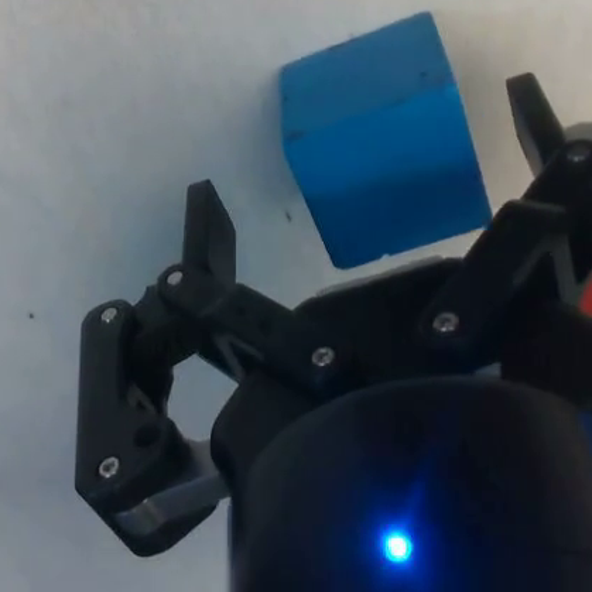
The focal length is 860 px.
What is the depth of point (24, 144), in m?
0.296
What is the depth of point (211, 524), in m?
0.425
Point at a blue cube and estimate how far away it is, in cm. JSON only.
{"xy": [379, 153], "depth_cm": 23.7}
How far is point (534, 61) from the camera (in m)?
0.274
